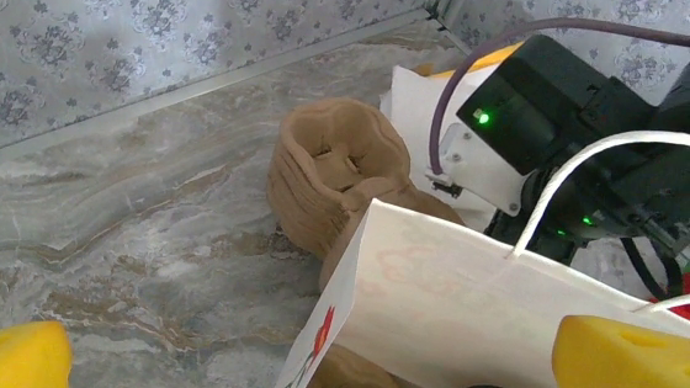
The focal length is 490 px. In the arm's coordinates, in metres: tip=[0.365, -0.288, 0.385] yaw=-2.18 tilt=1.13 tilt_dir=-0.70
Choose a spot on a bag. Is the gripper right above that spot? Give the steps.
Bag: pixel (428, 298)
Spot straight below the gripper: below the image
Error right in the image ≈ 0.103 m
Error up in the image ≈ 0.088 m
Image right, in the arm's axes = (cos(yaw), sin(yaw)) = (cos(-2.18), sin(-2.18)) = (-0.572, -0.820)
Image up, in the arm's axes = (-sin(yaw), cos(yaw)) = (0.820, -0.572)
Move = error right * image right + error up * image up = 0.103 * (-0.572, -0.820) + 0.088 * (0.820, -0.572) = (0.013, -0.135) m
New position = tip + move = (0.365, -0.288) + (0.013, -0.135) = (0.378, -0.423) m
Length of the move = sqrt(0.013^2 + (-0.135)^2) = 0.136 m
Lined up (within 0.02 m)? 0.136 >= 0.02, so no
